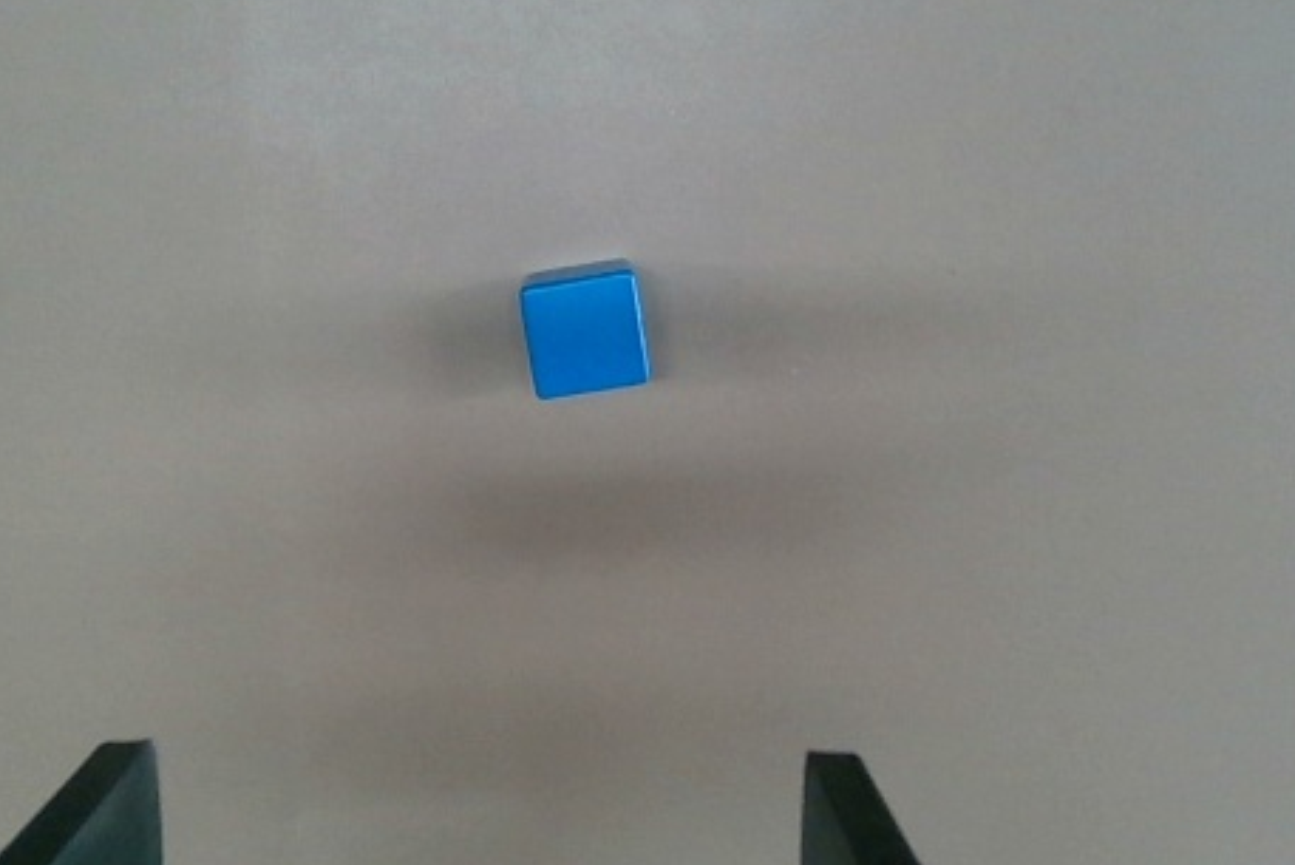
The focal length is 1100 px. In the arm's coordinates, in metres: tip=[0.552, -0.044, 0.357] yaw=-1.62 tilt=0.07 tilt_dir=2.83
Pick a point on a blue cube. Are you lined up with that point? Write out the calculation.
Blue cube: pixel (582, 330)
Going straight down, the gripper lands at: (543, 378)
Error right in the picture ≈ 0.017 m
Error up in the picture ≈ 0.021 m
Picture right, in the arm's axes = (cos(yaw), sin(yaw)) = (cos(-1.62), sin(-1.62)) = (-0.049, -0.999)
Picture up, in the arm's axes = (-sin(yaw), cos(yaw)) = (0.999, -0.049)
Move = error right · picture right + error up · picture up = 0.017 · (-0.049, -0.999) + 0.021 · (0.999, -0.049) = (0.020, -0.018) m
New position = tip + move = (0.552, -0.044) + (0.020, -0.018) = (0.572, -0.062) m
Distance to move = √(0.020² + (-0.018)²) = 0.027 m
Lined up (within 0.02 m)? 0.027 ≥ 0.02, so no
